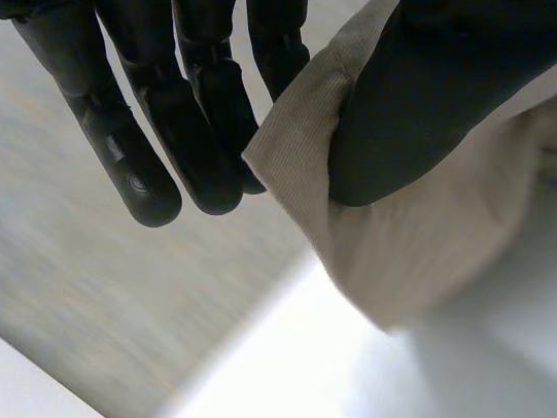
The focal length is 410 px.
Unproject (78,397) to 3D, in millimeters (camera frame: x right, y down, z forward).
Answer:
(-283, 268, 550)

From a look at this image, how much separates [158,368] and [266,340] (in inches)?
7.12

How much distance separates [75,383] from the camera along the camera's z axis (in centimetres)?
55.4

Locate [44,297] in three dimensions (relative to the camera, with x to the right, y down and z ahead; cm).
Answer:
(-32.4, 12.2, 54.1)

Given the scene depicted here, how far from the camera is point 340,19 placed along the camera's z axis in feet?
1.955

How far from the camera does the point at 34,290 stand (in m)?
0.537

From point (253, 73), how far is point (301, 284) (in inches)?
12.11

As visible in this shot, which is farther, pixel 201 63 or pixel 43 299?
pixel 43 299

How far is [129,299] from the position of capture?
0.566 metres

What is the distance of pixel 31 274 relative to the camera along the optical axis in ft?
1.756

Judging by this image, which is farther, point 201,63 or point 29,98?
point 29,98

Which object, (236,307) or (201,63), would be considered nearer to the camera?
(201,63)

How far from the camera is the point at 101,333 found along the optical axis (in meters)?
0.560

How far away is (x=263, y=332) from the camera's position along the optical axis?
55.2cm

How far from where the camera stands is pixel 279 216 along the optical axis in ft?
1.951

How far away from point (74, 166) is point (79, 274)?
15.0 centimetres

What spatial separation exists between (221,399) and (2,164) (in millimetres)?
421

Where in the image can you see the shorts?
(406,257)
